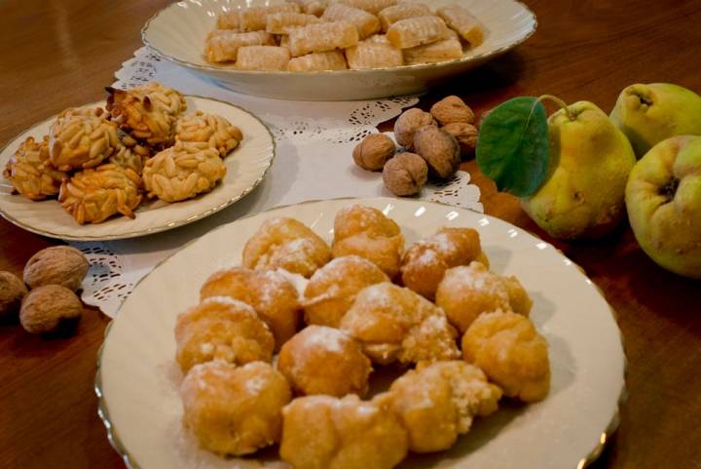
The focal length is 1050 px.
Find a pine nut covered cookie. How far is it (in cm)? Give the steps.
Location: (183, 172)
Endpoints: (144, 182), (222, 161)
Size in pixels = sqrt((222 - 144)^2 + (182 - 161)^2) = 81 px
Real size: about 5.2 cm
Depth = focal length * real size / size in pixels = 1050 * 5.2 / 81 = 67.4 cm
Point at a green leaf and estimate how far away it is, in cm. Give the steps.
Location: (515, 145)
Endpoints: (512, 193), (517, 97)
Size in pixels = sqrt((517 - 512)^2 + (193 - 97)^2) = 96 px
Real size: about 5.6 cm
Depth = focal length * real size / size in pixels = 1050 * 5.6 / 96 = 61.2 cm
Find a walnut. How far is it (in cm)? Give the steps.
Location: (56, 267)
Endpoints: (24, 271), (89, 264)
Size in pixels = sqrt((89 - 24)^2 + (271 - 264)^2) = 65 px
Real size: about 3.7 cm
Depth = focal length * real size / size in pixels = 1050 * 3.7 / 65 = 59.8 cm
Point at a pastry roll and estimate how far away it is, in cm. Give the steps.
Location: (322, 37)
Endpoints: (289, 44), (357, 32)
Size in pixels = sqrt((357 - 289)^2 + (44 - 32)^2) = 69 px
Real size: about 5.4 cm
Depth = focal length * real size / size in pixels = 1050 * 5.4 / 69 = 82.2 cm
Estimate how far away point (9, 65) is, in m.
0.93
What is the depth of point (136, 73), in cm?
90.6
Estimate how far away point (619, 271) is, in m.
0.61
